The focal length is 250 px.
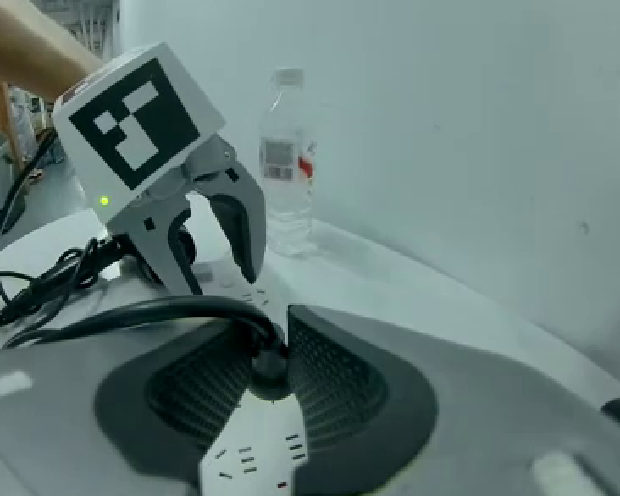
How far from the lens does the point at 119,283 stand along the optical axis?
0.857 feet

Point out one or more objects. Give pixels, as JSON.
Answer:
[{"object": "black plug", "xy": [268, 358]}]

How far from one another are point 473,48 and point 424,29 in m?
0.060

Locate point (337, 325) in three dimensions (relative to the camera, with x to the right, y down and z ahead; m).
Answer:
(0.011, 0.029, 0.098)

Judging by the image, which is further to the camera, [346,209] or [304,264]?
[346,209]

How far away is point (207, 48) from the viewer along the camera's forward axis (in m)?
0.527

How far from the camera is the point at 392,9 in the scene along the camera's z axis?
21.7 cm

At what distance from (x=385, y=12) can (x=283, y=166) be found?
23.2cm

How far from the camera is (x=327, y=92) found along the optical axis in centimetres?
33.7

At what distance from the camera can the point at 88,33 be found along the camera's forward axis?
87.48 inches

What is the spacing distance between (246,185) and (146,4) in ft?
5.254

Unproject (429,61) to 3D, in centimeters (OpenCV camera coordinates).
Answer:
(14.1, -19.6, 22.6)

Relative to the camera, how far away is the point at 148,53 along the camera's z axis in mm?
82

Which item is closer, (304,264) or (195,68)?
(304,264)

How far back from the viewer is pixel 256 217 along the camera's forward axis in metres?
0.208

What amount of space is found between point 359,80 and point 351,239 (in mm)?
226

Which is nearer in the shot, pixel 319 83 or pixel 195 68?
pixel 319 83

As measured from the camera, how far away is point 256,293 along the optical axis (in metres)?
0.248
